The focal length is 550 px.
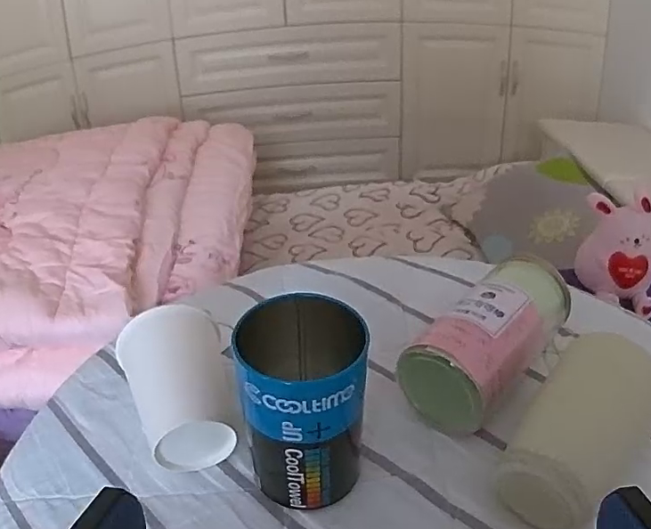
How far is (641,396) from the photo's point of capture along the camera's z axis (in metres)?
0.26

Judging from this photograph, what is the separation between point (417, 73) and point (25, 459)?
1822mm

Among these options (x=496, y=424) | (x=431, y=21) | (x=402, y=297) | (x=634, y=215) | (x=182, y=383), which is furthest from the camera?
(x=431, y=21)

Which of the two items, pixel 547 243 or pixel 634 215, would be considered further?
pixel 547 243

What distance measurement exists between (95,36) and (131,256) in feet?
4.08

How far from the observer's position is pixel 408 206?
1504 mm

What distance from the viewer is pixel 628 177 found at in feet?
4.14

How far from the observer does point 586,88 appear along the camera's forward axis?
1.88m

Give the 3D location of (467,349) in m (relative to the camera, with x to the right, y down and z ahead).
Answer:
(0.081, 0.048, 0.306)

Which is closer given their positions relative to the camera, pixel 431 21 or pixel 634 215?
pixel 634 215

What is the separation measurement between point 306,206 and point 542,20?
111.9 centimetres

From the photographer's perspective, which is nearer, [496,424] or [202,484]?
[202,484]

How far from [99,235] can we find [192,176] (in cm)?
36.3

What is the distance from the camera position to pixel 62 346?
78.0cm

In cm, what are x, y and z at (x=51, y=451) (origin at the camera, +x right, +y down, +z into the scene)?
(-19.1, 12.1, 32.8)

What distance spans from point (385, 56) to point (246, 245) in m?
0.91

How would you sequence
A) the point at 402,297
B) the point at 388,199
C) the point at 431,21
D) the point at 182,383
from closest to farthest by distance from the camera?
the point at 182,383
the point at 402,297
the point at 388,199
the point at 431,21

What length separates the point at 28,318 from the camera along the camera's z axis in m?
0.76

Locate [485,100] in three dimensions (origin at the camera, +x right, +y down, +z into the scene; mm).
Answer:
(577, -619, 1912)

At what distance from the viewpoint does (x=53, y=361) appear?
0.78m

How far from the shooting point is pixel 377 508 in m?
0.29

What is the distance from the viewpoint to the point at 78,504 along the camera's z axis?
29.3 centimetres

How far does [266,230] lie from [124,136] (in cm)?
46.6
